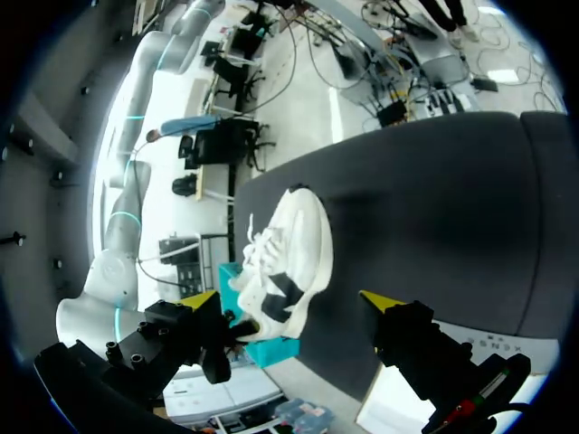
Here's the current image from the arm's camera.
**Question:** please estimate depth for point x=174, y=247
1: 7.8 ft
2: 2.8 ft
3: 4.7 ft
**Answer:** 1: 7.8 ft

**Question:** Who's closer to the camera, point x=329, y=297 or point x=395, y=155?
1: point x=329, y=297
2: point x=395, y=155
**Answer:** 2: point x=395, y=155

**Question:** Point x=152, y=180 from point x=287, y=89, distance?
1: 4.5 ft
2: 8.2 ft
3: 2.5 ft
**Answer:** 2: 8.2 ft

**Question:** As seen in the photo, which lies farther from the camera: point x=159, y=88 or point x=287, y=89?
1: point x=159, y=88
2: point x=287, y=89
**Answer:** 1: point x=159, y=88

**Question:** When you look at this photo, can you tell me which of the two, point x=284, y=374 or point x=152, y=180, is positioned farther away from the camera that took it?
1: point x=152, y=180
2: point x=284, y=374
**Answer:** 1: point x=152, y=180

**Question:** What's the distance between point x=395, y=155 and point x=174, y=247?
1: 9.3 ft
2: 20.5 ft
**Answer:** 1: 9.3 ft

